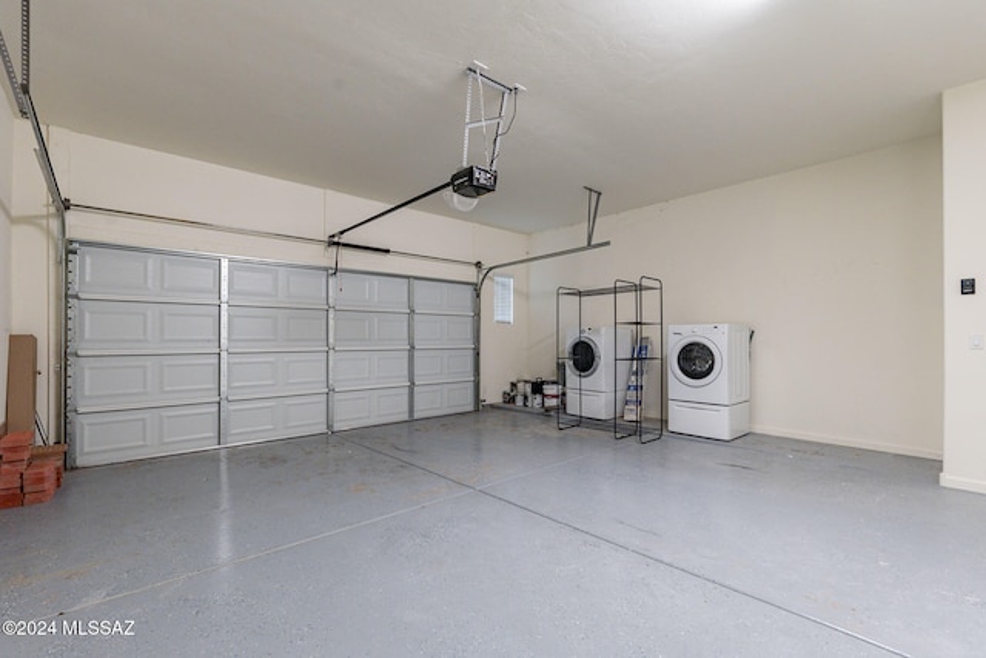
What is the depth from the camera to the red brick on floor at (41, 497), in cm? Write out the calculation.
Edges: (22, 499), (53, 495)
True size across the line of sight ≈ 22.4 cm
Size in pixels = √((53 − 22)² + (499 − 495)²) = 31 px
Focal length ≈ 440 px
Distance from the camera = focal length × true size / size in pixels = 440 × 22.4 / 31 = 317.9 cm
